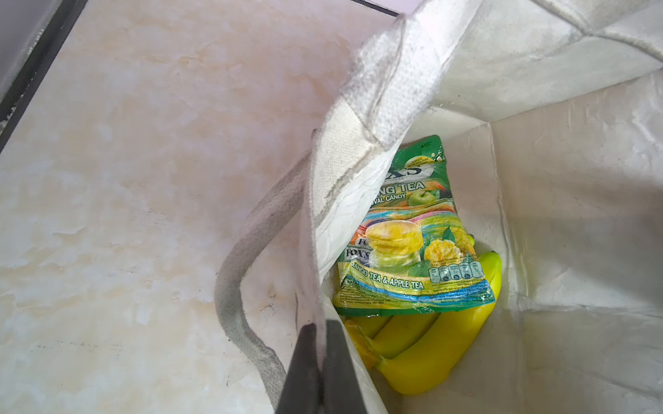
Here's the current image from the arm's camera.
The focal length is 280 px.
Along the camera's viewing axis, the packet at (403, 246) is 26.8cm out.
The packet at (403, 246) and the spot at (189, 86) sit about 31.1cm from each other.
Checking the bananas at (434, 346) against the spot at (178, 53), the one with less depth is the bananas at (434, 346).
